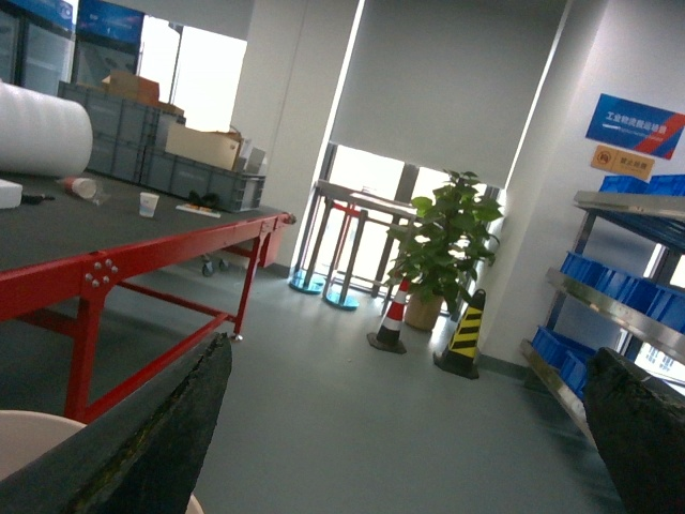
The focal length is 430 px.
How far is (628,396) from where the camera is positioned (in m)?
0.08

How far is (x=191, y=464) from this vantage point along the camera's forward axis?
8.9 cm

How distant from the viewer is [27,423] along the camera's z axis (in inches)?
11.45

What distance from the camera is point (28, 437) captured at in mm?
290

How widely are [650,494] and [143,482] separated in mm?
90

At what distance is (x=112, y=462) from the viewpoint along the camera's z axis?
0.06m

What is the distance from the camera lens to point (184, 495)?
9.0cm

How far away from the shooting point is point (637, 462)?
81 millimetres

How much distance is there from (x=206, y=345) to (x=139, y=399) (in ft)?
0.08

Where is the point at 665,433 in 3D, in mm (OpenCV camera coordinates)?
(54, 29, 74)

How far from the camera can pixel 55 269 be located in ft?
3.34

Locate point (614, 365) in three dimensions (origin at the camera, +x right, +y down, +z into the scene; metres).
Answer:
(0.055, 0.020, 0.090)

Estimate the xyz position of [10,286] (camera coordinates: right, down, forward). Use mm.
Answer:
(-730, 38, 912)

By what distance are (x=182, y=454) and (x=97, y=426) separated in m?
0.02

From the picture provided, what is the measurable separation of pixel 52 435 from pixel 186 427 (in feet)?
0.96

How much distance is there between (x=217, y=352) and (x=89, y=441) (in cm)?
3.1

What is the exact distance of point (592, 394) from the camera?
9.6 cm

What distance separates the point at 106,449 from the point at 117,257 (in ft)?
4.40
